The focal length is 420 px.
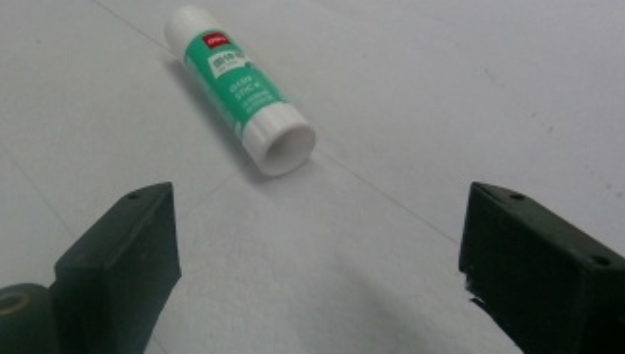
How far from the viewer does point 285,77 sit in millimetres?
202

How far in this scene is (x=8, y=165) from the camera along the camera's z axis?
0.567 ft

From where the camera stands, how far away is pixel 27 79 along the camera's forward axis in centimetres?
20.6

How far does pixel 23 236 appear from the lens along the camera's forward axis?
0.15 meters

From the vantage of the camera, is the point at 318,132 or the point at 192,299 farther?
the point at 318,132

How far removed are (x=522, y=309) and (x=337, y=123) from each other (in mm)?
117

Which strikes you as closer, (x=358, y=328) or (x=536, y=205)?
(x=536, y=205)

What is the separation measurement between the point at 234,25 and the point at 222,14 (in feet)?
0.05

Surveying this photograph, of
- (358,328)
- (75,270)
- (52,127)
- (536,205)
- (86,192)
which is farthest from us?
(52,127)

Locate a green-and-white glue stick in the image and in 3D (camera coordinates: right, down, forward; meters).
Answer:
[241,87], at (-0.028, -0.035, 0.162)

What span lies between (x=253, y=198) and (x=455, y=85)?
108mm

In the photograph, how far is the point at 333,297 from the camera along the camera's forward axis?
0.456 ft

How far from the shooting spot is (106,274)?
0.202 feet

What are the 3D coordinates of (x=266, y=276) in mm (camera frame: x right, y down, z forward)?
(-16, 35, 143)

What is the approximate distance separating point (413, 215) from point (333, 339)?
0.06m

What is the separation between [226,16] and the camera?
0.23 m

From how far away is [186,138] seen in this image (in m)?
0.18

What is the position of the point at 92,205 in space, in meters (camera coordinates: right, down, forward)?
(-0.088, 0.011, 0.160)
